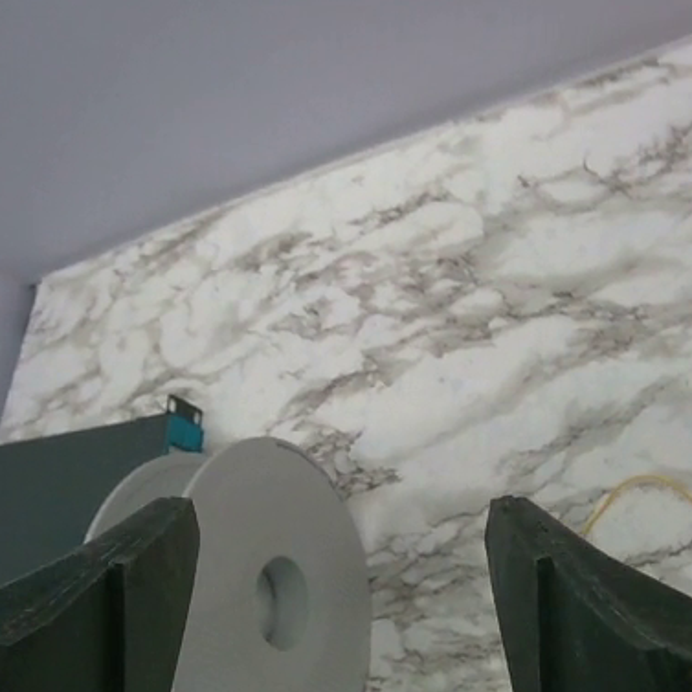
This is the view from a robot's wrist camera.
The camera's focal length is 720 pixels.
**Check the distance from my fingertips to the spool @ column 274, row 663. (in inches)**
Approx. 11.5 inches.

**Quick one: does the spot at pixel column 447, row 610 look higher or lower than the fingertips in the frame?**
Lower.

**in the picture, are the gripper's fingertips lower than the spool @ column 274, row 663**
No.

